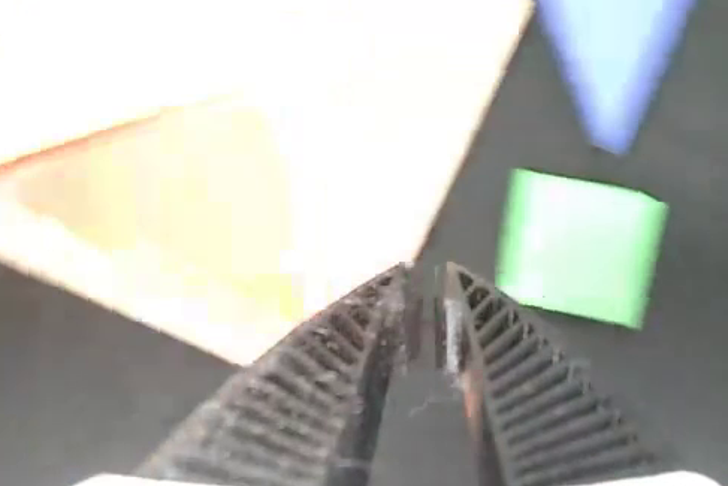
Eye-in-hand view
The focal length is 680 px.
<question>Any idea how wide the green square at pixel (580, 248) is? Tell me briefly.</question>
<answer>roughly 46 mm</answer>
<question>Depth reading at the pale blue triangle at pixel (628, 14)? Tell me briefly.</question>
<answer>Approximately 179 mm.</answer>
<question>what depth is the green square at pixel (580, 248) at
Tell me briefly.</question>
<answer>It's 184 mm away.</answer>
